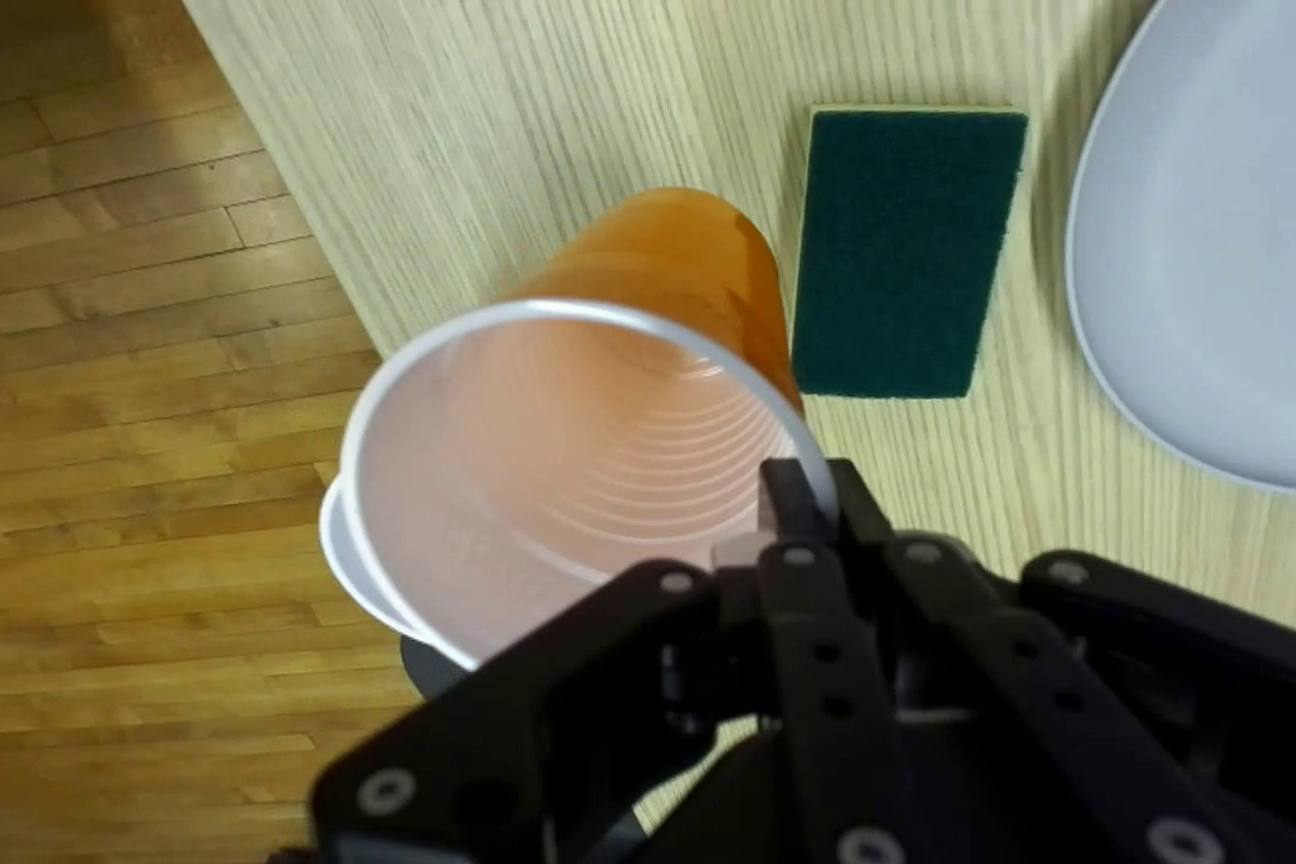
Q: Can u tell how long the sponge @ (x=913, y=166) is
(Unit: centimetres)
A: The real-world length of the sponge @ (x=913, y=166) comes to approximately 10.7 cm.
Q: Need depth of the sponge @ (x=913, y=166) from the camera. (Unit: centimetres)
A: The sponge @ (x=913, y=166) lies at roughly 30.1 cm from the camera.
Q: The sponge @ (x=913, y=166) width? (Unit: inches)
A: The breadth of the sponge @ (x=913, y=166) is about 2.7 in.
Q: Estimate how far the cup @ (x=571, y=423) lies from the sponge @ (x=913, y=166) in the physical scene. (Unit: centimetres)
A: The distance from the sponge @ (x=913, y=166) to the cup @ (x=571, y=423) is 16.2 cm.
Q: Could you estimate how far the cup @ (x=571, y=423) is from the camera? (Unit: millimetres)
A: Measured from the camera, the cup @ (x=571, y=423) is 222 mm away.
